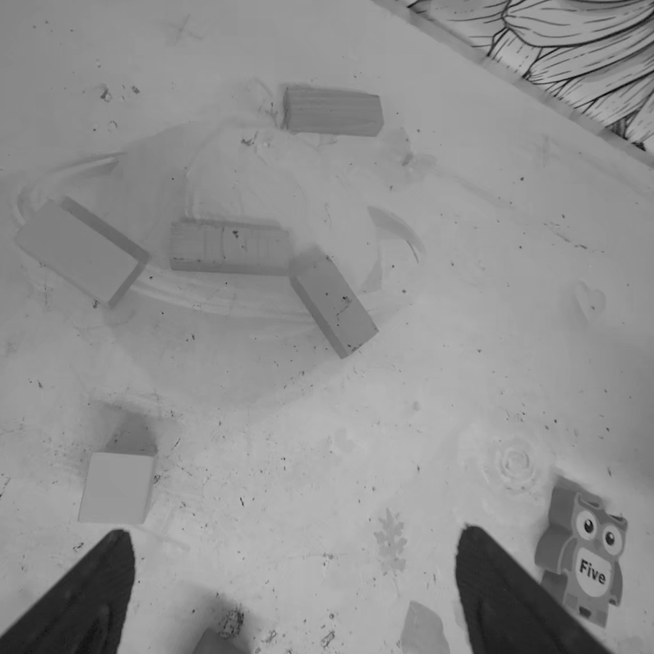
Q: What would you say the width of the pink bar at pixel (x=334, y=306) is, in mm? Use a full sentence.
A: The width of the pink bar at pixel (x=334, y=306) is 32 mm.
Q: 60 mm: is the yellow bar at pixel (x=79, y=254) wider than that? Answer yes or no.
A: No.
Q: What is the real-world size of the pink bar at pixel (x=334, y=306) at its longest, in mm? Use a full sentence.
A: The actual length of the pink bar at pixel (x=334, y=306) is close to 60 mm.
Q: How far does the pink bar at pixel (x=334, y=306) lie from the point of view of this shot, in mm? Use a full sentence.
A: The distance from the camera to the pink bar at pixel (x=334, y=306) is 255 mm.
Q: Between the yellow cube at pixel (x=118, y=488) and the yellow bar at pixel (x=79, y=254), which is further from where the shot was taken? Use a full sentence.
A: Between the yellow bar at pixel (x=79, y=254) and the yellow cube at pixel (x=118, y=488), the more distant from the lens is the yellow bar.
